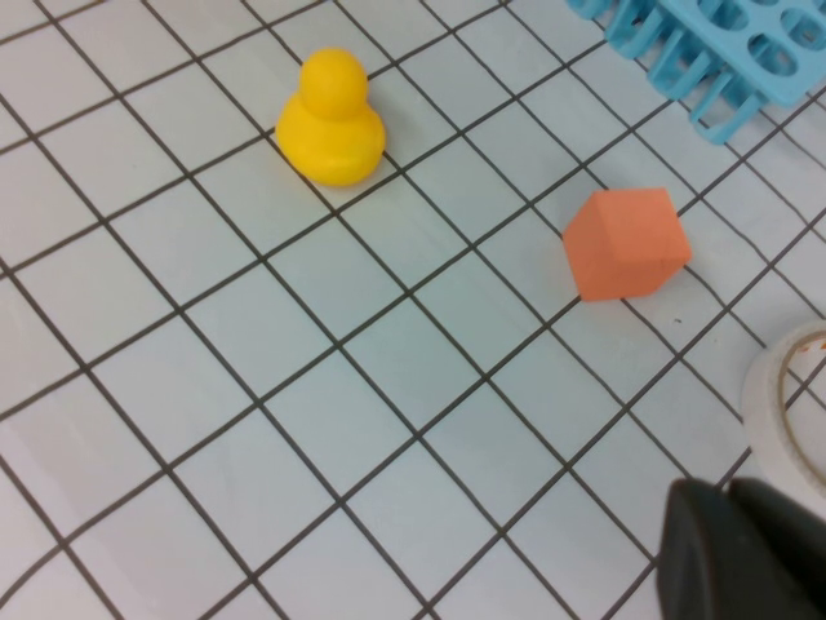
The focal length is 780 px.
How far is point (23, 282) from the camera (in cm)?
30.7
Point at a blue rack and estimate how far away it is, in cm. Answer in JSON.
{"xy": [750, 54], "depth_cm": 39.5}
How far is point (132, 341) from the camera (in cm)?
30.6
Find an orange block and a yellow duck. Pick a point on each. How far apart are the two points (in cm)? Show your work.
Orange block: pixel (626, 244), depth ≈ 33.0 cm
Yellow duck: pixel (328, 129), depth ≈ 34.0 cm
Offset across the image ≈ 13.7 cm
Depth offset = 34.0 − 33.0 = 1.0 cm
Total distance = √(offset across the image² + depth offset²) = √(13.7² + 1.0²) = 13.7 cm
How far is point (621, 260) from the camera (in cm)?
32.7
